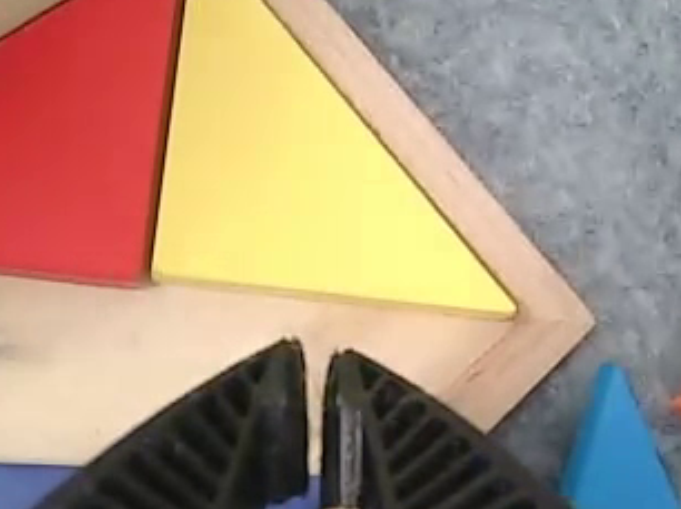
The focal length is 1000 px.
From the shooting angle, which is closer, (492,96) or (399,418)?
(399,418)

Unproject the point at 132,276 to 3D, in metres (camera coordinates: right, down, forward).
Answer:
(-0.036, 0.004, 0.176)

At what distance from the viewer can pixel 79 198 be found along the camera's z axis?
17.7cm

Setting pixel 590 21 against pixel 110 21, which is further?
pixel 590 21

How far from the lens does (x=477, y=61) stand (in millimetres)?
213

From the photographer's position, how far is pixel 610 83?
22.0 cm

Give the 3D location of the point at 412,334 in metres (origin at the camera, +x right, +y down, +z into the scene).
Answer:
(0.014, 0.015, 0.192)

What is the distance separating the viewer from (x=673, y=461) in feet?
0.655

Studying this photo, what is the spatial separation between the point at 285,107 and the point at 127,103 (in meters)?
0.029

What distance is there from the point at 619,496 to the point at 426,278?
0.055 metres

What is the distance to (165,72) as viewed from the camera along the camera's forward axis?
0.609ft

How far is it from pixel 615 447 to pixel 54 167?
115 mm

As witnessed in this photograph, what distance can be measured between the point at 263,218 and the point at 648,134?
0.092m

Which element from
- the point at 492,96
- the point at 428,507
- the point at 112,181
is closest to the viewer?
the point at 428,507

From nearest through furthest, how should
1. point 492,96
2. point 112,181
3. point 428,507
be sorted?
point 428,507
point 112,181
point 492,96

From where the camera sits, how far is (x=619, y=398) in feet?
0.629

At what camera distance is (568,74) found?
0.218m

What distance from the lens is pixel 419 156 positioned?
0.640 feet

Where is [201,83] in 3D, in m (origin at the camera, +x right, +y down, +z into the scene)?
(-0.026, -0.032, 0.187)

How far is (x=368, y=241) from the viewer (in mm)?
187

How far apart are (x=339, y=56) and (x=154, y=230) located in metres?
0.050
